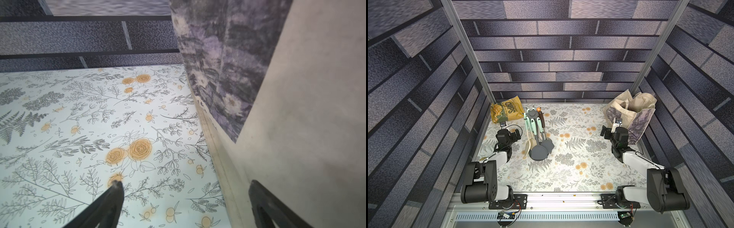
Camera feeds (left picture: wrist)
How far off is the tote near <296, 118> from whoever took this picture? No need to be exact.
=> 8 centimetres
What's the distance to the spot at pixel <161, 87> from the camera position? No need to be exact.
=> 34 centimetres
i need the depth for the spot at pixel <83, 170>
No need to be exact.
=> 20 centimetres
